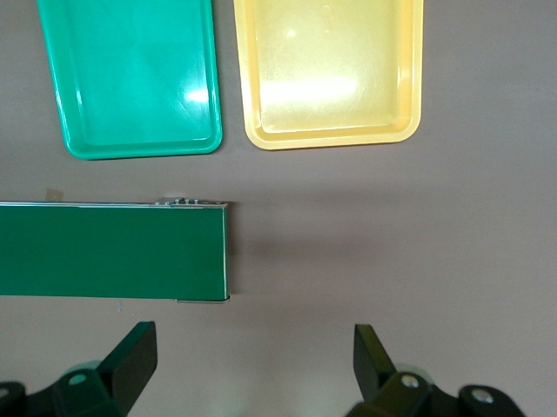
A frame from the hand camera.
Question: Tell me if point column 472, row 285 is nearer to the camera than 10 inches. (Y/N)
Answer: N.

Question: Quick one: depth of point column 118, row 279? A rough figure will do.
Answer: ~21 inches.

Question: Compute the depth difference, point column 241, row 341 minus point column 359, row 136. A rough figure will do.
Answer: ~4 inches.

